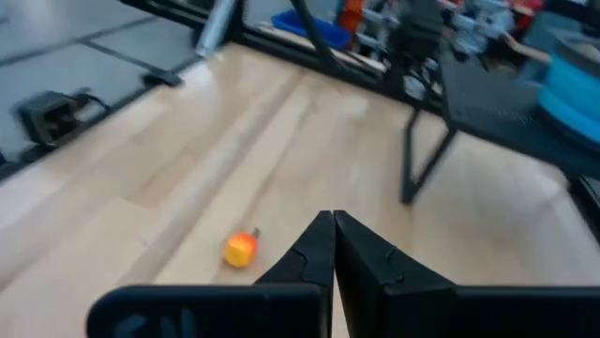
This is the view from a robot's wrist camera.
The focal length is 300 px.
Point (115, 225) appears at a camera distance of twenty-nine centimetres.
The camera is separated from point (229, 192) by thirty-six centimetres.
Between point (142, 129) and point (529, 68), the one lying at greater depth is point (529, 68).
